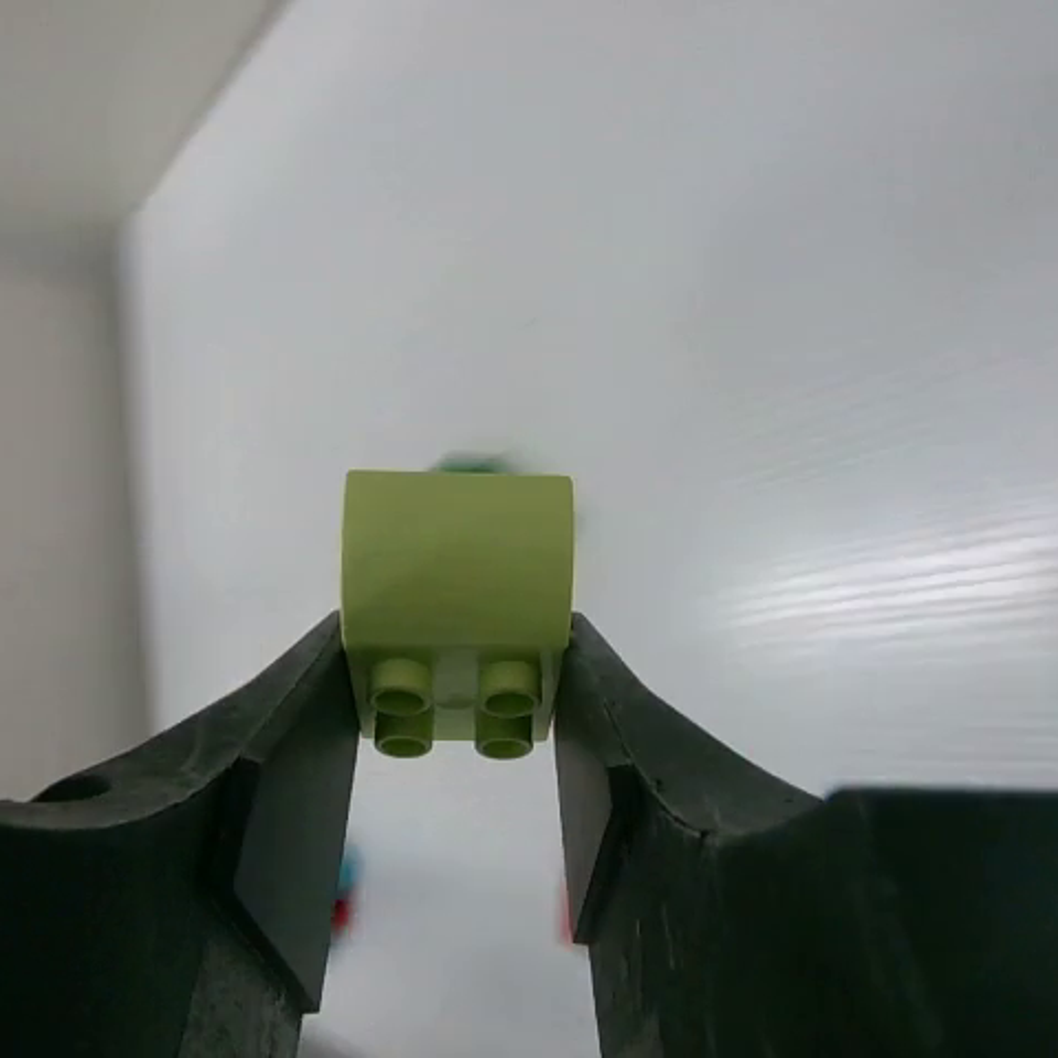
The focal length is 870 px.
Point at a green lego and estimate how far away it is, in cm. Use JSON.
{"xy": [459, 560], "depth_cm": 12.2}
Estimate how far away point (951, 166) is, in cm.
27.0
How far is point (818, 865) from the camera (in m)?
0.036
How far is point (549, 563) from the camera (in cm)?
12.2
